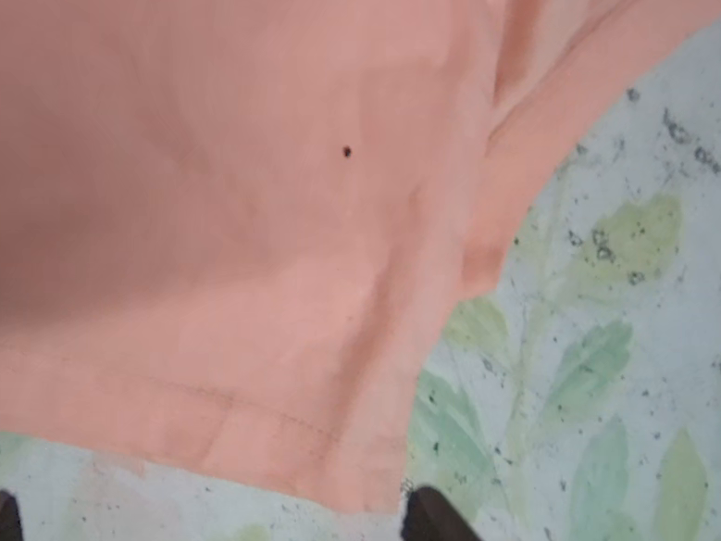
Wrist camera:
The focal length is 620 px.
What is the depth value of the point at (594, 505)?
Estimated at 10.2 inches.
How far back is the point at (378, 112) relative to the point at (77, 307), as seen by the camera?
Looks like 1.4 inches.
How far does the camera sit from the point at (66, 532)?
I'd say 7.2 inches.
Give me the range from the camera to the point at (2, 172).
Roughly 6.4 inches from the viewpoint.
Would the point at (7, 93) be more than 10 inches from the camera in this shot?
no
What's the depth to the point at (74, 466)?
Looks like 7.2 inches.
